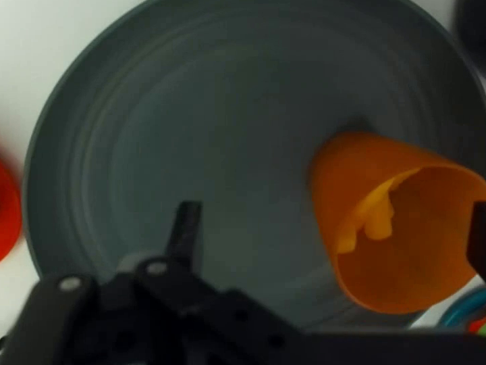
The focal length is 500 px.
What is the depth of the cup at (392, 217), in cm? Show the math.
Actual size ~ 7.8 cm
Edge pixels: (369, 309), (412, 145)
Size in pixels = sqrt((412 - 369)**2 + (309 - 145)**2) = 170 px
Distance = focal length * actual size / size in pixels = 500 * 7.8 / 170 = 22.9 cm
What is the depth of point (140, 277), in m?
0.11
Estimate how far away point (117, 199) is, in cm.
28.6
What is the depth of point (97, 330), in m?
0.11
